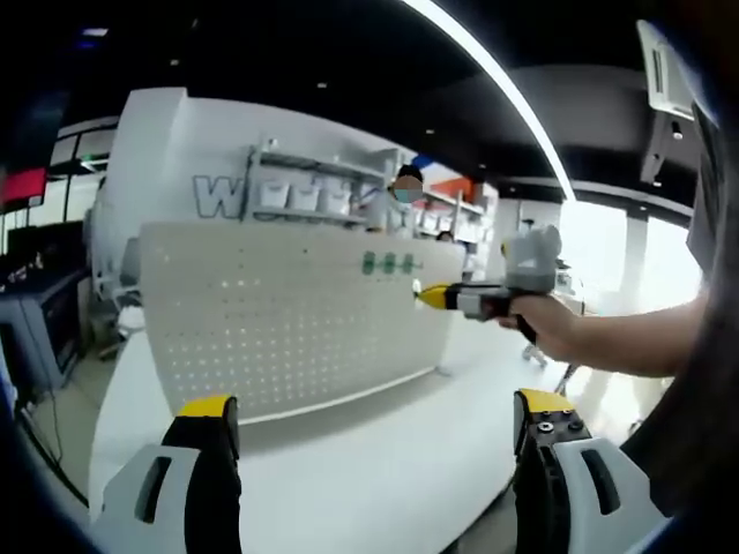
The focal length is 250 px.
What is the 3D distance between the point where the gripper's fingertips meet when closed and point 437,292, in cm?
20.7

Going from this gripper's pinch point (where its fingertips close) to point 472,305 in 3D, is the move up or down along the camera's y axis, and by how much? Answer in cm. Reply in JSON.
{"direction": "up", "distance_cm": 2.3}

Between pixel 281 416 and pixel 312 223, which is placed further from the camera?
pixel 312 223

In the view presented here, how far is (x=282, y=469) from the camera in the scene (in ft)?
0.971

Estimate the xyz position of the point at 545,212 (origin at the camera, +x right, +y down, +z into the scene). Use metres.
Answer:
(3.864, -1.550, 4.342)

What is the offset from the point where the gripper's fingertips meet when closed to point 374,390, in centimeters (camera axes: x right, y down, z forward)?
(0.7, 21.6, 43.9)

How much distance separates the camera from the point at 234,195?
7.411 feet

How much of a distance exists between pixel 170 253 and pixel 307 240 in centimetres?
22.0

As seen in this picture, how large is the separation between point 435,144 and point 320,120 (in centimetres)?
174.5

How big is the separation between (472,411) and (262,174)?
278.7cm

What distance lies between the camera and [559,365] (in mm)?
721

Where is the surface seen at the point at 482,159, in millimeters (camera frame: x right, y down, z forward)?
(1852, -2073, 3495)

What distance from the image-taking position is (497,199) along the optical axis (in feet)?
15.802

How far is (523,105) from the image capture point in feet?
5.028

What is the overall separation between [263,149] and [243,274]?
2.051m

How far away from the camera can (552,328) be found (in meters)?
0.205

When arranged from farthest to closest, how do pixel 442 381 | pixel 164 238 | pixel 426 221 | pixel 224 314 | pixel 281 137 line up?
pixel 426 221 > pixel 281 137 > pixel 442 381 > pixel 224 314 > pixel 164 238

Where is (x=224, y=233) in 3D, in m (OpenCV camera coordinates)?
(-0.211, -0.069, 0.300)

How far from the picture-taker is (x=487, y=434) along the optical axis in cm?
41.7

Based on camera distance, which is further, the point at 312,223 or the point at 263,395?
the point at 312,223

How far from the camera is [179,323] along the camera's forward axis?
282 millimetres

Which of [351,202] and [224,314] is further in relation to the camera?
[351,202]

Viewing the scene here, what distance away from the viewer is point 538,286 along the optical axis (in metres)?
0.229

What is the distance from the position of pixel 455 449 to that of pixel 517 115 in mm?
3267

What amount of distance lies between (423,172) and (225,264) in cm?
414.4

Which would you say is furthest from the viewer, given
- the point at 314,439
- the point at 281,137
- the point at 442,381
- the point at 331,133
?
the point at 331,133

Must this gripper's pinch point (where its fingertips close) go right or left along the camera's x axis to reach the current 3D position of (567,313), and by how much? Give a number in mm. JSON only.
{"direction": "right", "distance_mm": 205}
